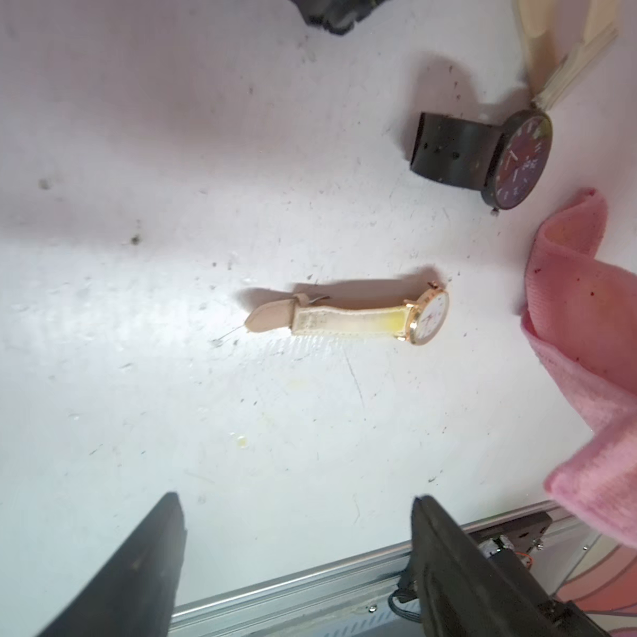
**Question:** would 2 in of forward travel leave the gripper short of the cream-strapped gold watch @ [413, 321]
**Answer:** yes

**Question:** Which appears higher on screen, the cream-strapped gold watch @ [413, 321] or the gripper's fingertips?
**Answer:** the cream-strapped gold watch @ [413, 321]

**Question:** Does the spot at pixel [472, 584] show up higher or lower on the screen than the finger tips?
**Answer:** lower

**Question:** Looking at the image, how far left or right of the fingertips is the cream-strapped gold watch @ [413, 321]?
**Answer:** right 6.3 cm

